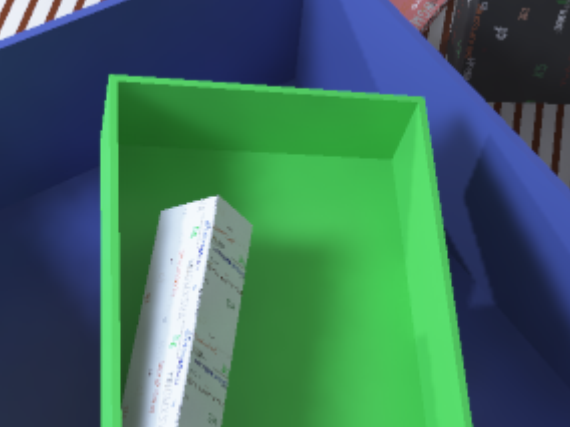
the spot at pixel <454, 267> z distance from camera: 41 inches
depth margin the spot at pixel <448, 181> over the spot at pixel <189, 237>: 7 inches
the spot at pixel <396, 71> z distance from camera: 40 inches
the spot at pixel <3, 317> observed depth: 39 inches
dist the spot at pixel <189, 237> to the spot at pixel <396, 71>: 10 inches
